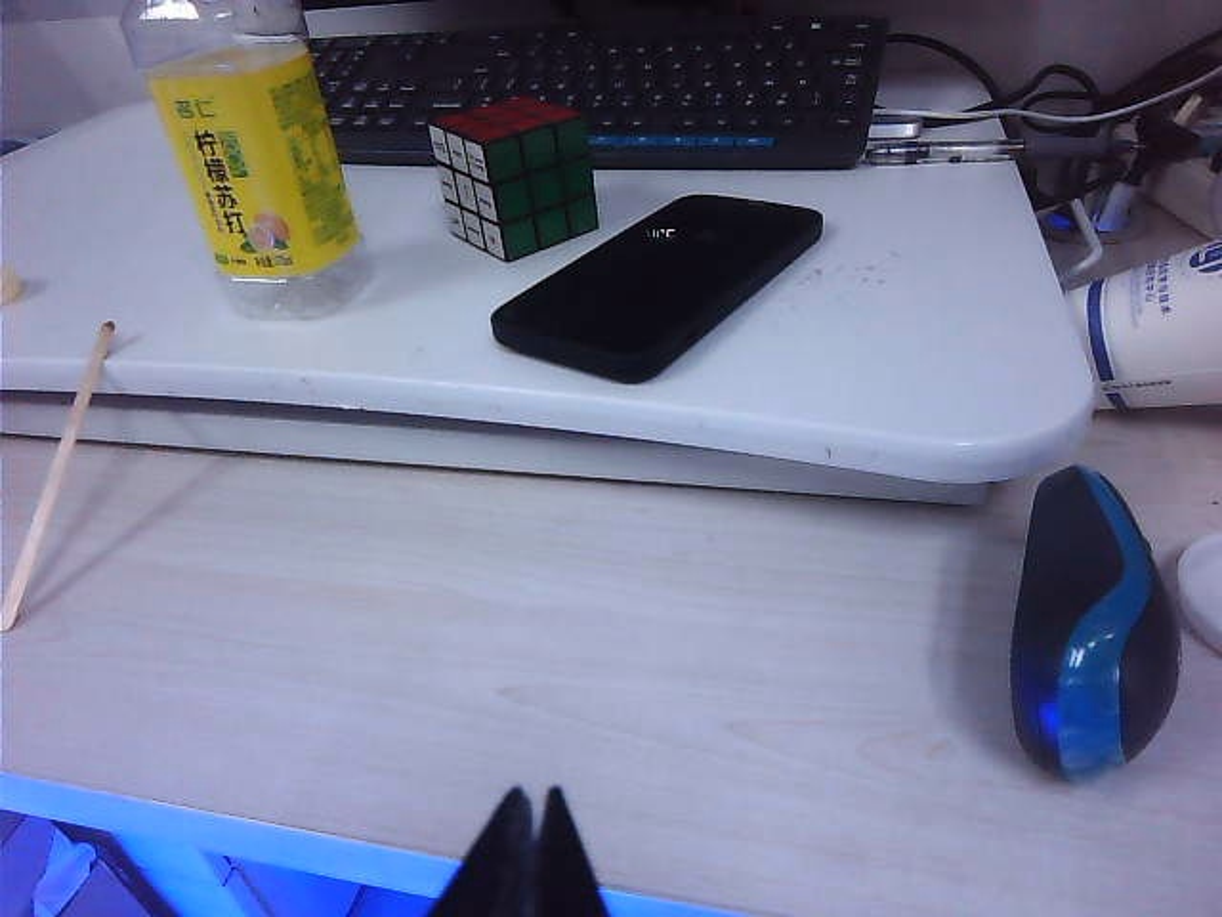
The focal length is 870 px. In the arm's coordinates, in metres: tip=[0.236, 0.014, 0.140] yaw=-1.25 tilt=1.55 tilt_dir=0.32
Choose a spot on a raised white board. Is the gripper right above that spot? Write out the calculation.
Raised white board: at (915, 362)
Where the gripper would land: below the picture
Gap right in the picture ≈ 0.106 m
Gap up in the picture ≈ 0.230 m
Picture right, in the arm's axes = (cos(yaw), sin(yaw)) = (cos(-1.25), sin(-1.25)) = (0.315, -0.949)
Picture up, in the arm's axes = (-sin(yaw), cos(yaw)) = (0.949, 0.315)
Move = gap right · picture right + gap up · picture up = 0.106 · (0.315, -0.949) + 0.230 · (0.949, 0.315) = (0.252, -0.028) m
Target = tip + move = (0.236, 0.014) + (0.252, -0.028) = (0.488, -0.014) m
Distance to move = √(0.252² + (-0.028)²) = 0.254 m
Lined up (within 0.02 m)? 0.254 ≥ 0.02, so no
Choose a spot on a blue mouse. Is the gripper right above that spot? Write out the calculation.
Blue mouse: at (1087, 621)
Where the gripper would land: below the picture
Gap right in the picture ≈ 0.118 m
Gap up in the picture ≈ 0.107 m
Picture right, in the arm's axes = (cos(yaw), sin(yaw)) = (cos(-1.25), sin(-1.25)) = (0.315, -0.949)
Picture up, in the arm's axes = (-sin(yaw), cos(yaw)) = (0.949, 0.315)
Move = gap right · picture right + gap up · picture up = 0.118 · (0.315, -0.949) + 0.107 · (0.949, 0.315) = (0.139, -0.078) m
Target = tip + move = (0.236, 0.014) + (0.139, -0.078) = (0.375, -0.064) m
Distance to move = √(0.139² + (-0.078)²) = 0.159 m
Lined up (within 0.02 m)? 0.159 ≥ 0.02, so no
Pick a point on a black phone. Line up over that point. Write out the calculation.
Black phone: at (659, 281)
Where the gripper would land: below the picture
Gap right in the picture ≈ 0.014 m
Gap up in the picture ≈ 0.295 m
Picture right, in the arm's axes = (cos(yaw), sin(yaw)) = (cos(-1.25), sin(-1.25)) = (0.315, -0.949)
Picture up, in the arm's axes = (-sin(yaw), cos(yaw)) = (0.949, 0.315)
Move = gap right · picture right + gap up · picture up = 0.014 · (0.315, -0.949) + 0.295 · (0.949, 0.315) = (0.284, 0.080) m
Target = tip + move = (0.236, 0.014) + (0.284, 0.080) = (0.520, 0.094) m
Distance to move = √(0.284² + 0.080²) = 0.295 m
Already lined up (within 0.02 m)? 0.295 ≥ 0.02, so no
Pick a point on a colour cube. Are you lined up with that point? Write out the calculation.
Colour cube: at (510, 178)
Where the gripper would land: below the picture
Gap right in the picture ≈ -0.054 m
Gap up in the picture ≈ 0.356 m
Picture right, in the arm's axes = (cos(yaw), sin(yaw)) = (cos(-1.25), sin(-1.25)) = (0.315, -0.949)
Picture up, in the arm's axes = (-sin(yaw), cos(yaw)) = (0.949, 0.315)
Move = gap right · picture right + gap up · picture up = -0.054 · (0.315, -0.949) + 0.356 · (0.949, 0.315) = (0.321, 0.163) m
Target = tip + move = (0.236, 0.014) + (0.321, 0.163) = (0.557, 0.177) m
Distance to move = √(0.321² + 0.163²) = 0.360 m
Lined up (within 0.02 m)? 0.360 ≥ 0.02, so no
